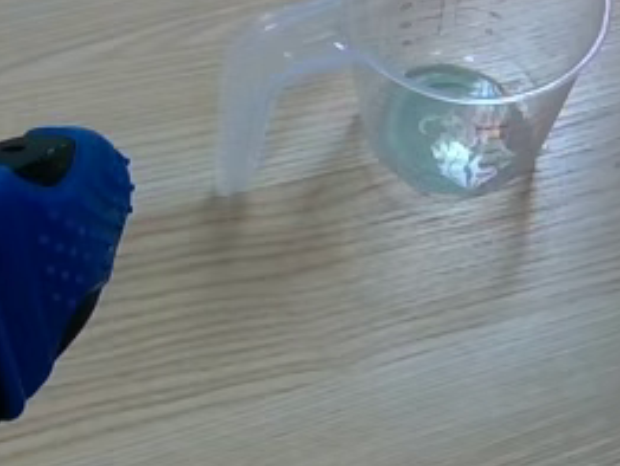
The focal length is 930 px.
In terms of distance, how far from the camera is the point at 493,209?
1.209 ft

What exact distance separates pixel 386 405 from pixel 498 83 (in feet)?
0.475

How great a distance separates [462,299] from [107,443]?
13.5 cm

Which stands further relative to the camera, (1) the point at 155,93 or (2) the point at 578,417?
(1) the point at 155,93

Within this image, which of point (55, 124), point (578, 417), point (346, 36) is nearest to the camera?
point (346, 36)

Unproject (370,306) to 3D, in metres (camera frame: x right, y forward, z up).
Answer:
(0.023, 0.353, -0.027)

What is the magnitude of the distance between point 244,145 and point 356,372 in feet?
0.317

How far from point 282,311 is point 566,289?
4.25 inches

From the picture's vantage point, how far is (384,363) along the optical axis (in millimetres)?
344

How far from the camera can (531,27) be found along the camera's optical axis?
13.98 inches

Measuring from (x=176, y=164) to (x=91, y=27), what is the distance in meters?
0.081

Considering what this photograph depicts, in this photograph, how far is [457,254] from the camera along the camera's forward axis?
36.0 centimetres

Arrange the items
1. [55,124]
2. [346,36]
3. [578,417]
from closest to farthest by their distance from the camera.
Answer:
1. [346,36]
2. [578,417]
3. [55,124]

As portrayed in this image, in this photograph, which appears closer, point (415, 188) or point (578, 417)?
point (578, 417)

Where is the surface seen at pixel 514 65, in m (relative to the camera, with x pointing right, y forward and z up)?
(0.085, 0.378, 0.070)

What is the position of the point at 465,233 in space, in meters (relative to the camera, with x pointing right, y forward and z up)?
(0.061, 0.364, 0.000)

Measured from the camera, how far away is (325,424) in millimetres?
335

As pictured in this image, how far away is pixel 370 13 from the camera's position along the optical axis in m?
0.353

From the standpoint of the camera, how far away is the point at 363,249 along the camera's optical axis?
1.190ft

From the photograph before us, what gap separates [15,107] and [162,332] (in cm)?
11.9

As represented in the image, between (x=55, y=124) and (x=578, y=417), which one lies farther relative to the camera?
(x=55, y=124)

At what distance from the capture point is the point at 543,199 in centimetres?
37.0

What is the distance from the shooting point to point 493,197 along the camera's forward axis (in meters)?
0.371
